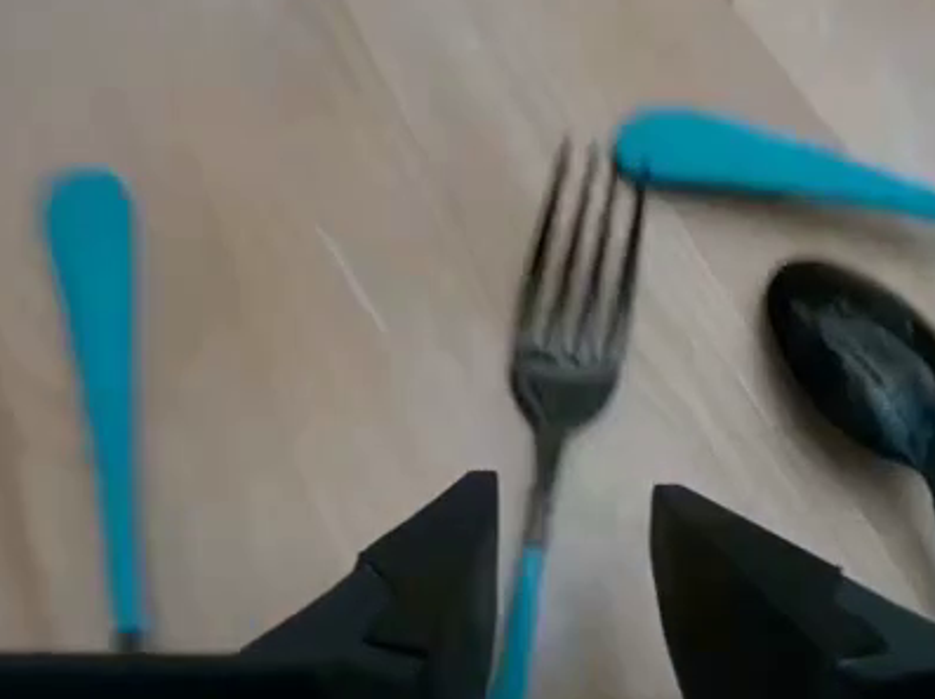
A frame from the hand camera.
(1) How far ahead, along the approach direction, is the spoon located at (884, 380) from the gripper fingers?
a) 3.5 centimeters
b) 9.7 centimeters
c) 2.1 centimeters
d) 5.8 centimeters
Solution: a) 3.5 centimeters
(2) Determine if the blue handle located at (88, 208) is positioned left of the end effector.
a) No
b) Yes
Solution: b) Yes
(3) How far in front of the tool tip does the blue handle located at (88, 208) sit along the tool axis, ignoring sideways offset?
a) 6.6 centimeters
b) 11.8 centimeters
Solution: a) 6.6 centimeters
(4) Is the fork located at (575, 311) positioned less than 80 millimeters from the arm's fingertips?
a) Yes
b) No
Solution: a) Yes
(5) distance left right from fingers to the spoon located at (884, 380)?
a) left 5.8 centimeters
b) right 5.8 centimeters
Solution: b) right 5.8 centimeters
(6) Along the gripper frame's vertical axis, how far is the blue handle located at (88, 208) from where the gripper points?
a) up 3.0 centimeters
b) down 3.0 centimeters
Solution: a) up 3.0 centimeters
